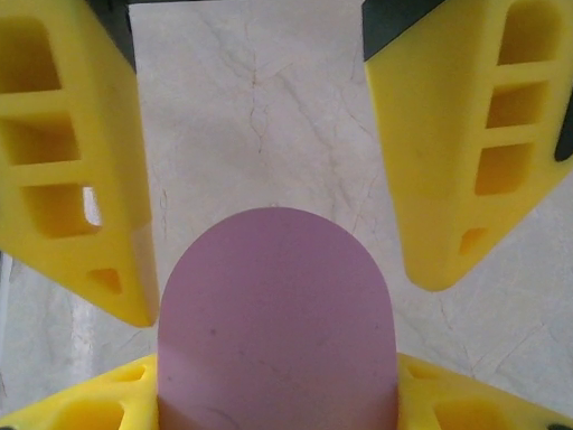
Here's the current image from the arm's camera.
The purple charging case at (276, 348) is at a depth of 70mm.
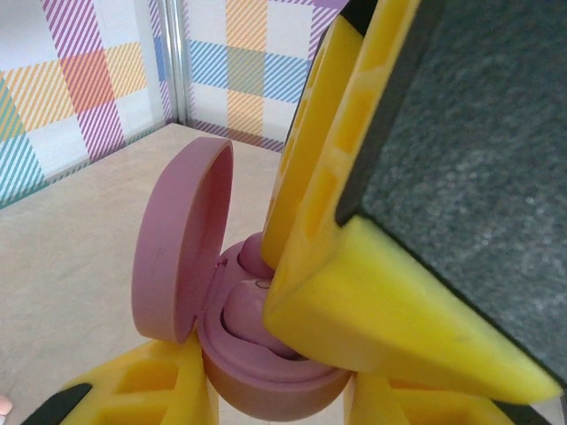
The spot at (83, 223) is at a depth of 480mm.
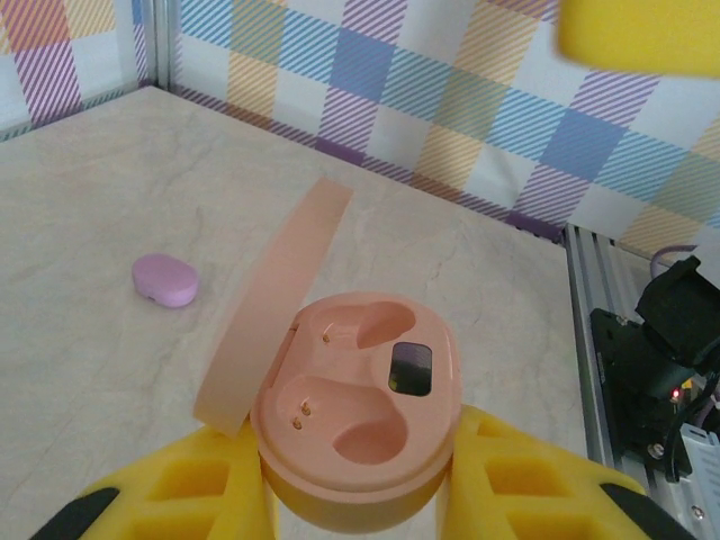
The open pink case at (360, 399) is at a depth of 83mm.
